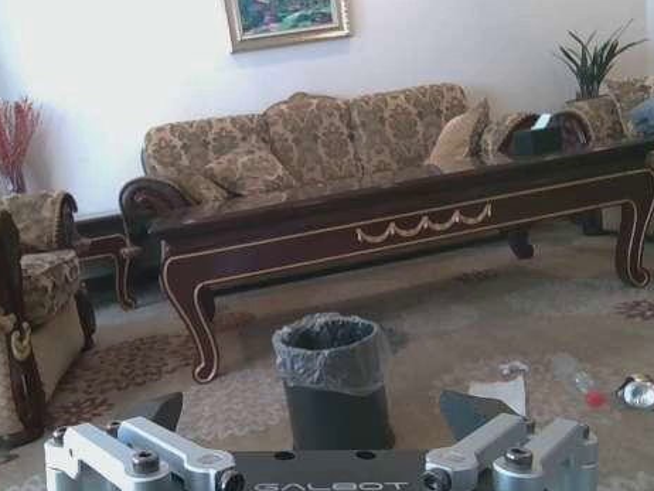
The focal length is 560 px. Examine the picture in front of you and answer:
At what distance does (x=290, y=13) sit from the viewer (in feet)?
11.899

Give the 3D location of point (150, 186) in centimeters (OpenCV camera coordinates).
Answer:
(-86.7, -29.2, 270.1)

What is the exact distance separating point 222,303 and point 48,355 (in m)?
1.076

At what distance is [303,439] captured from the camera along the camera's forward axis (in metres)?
1.146

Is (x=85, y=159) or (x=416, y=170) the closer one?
(x=416, y=170)

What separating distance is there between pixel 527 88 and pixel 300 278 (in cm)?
231.7

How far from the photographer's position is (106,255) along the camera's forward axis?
275.7 centimetres

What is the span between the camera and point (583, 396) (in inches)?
50.56

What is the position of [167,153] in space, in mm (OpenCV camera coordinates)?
(-938, -540, 3249)

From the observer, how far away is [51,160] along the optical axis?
3397mm

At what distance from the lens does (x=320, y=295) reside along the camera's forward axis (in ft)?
8.415

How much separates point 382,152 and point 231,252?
2.037 metres

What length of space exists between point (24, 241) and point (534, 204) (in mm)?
1785

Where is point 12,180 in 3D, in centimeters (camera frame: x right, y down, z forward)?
(-186.9, -38.9, 318.8)

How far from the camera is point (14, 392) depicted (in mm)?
1364

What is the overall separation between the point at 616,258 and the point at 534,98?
2336 millimetres

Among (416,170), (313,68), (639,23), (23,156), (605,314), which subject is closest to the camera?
(605,314)

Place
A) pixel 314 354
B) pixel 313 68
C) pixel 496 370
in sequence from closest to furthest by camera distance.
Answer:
pixel 314 354 → pixel 496 370 → pixel 313 68

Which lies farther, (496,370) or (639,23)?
(639,23)

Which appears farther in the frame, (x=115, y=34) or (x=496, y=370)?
(x=115, y=34)

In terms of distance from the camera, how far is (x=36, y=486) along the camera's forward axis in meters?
1.179

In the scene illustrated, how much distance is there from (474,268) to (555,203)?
2.617 ft

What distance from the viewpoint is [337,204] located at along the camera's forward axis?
1.707m
